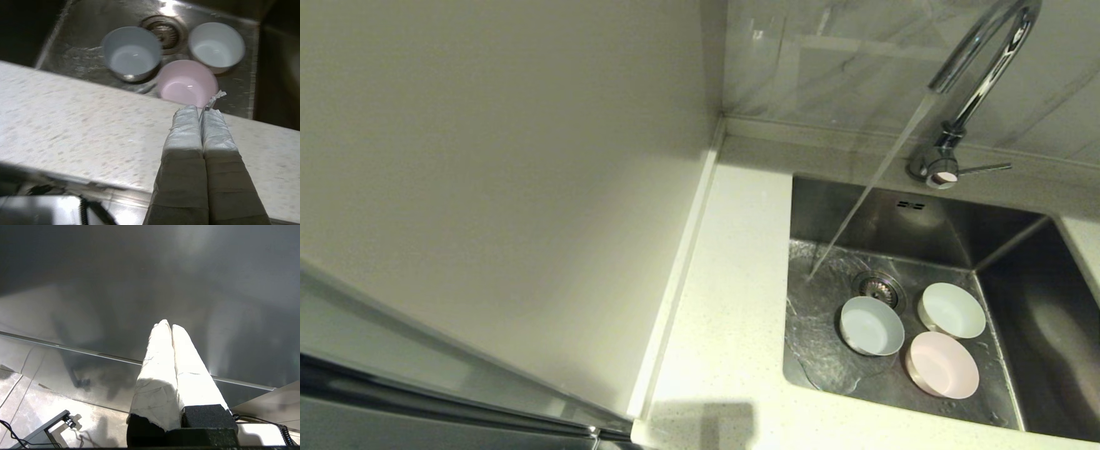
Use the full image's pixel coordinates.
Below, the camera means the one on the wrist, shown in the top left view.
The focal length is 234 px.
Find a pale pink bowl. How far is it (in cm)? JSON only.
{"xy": [186, 82], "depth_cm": 51.1}
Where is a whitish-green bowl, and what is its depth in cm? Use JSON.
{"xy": [216, 46], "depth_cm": 56.5}
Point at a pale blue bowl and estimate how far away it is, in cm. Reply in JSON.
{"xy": [131, 52], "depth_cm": 53.1}
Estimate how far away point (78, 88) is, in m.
0.243
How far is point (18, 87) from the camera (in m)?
0.234
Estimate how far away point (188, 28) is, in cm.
58.4
